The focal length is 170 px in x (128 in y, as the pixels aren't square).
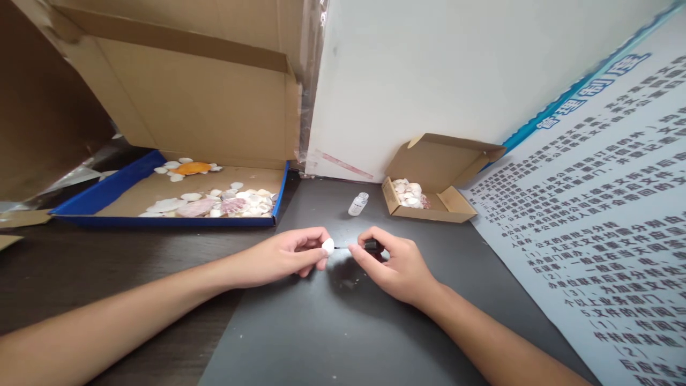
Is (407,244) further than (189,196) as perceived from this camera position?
No

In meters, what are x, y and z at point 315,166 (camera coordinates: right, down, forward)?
(-0.052, -0.072, 0.377)

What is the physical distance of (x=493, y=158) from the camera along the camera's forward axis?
335mm

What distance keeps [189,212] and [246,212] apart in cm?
7.9

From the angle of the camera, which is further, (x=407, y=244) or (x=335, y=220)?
(x=335, y=220)

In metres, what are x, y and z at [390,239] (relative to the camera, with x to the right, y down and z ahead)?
(0.060, 0.074, 0.195)

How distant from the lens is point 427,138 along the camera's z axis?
0.303 m

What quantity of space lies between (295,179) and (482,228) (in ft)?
1.418

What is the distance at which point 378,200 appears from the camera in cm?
38.9

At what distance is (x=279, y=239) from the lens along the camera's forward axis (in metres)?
0.189

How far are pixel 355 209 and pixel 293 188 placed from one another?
0.150 metres

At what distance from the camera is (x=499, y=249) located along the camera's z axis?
1.045 feet

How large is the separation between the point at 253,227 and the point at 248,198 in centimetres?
6.4

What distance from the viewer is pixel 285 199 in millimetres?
334

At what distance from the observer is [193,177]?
1.134 ft

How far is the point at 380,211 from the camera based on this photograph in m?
0.357

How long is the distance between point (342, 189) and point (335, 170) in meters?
0.062

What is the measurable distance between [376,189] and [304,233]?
0.264 m

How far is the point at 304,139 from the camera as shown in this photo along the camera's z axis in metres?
0.334

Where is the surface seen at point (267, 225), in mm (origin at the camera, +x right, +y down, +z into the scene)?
(-117, 75, 278)
